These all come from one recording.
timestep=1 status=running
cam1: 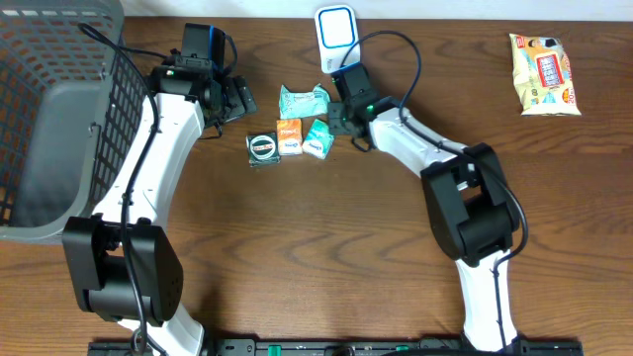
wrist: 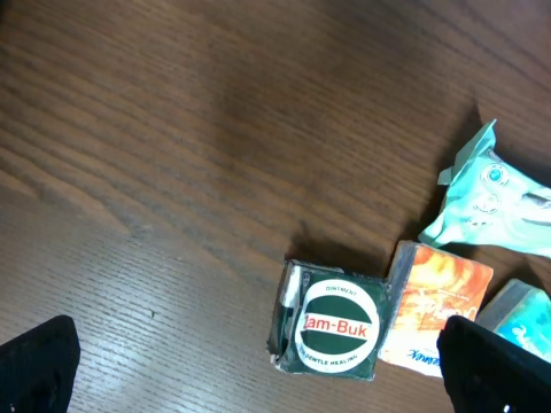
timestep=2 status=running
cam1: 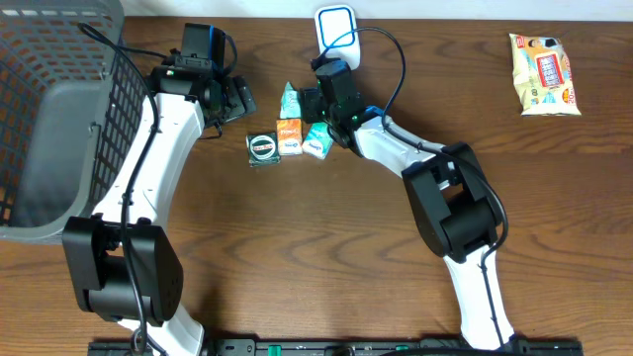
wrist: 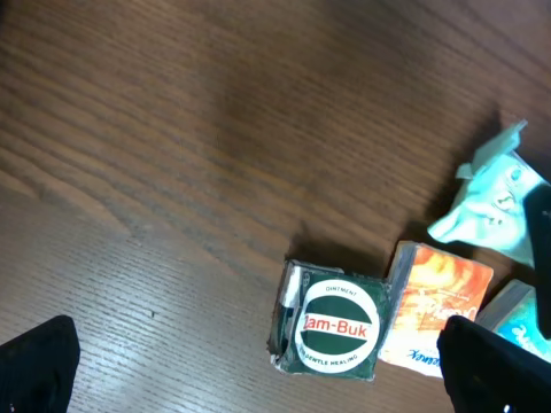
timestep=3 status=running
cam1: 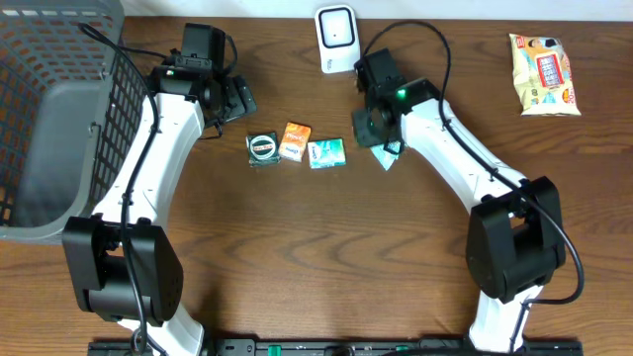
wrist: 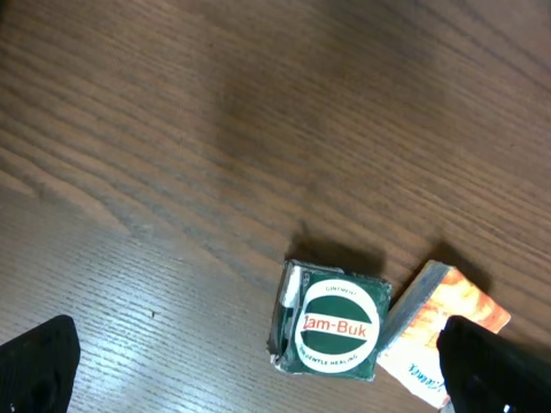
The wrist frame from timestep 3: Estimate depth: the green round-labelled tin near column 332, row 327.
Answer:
Around 21.6 cm.
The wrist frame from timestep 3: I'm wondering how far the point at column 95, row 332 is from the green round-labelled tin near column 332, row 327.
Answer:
Straight line: 14.6 cm.
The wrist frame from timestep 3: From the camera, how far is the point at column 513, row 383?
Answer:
The point at column 513, row 383 sits about 6.9 cm away.
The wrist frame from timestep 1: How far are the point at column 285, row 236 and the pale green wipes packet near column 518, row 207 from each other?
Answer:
Just about 13.5 cm.
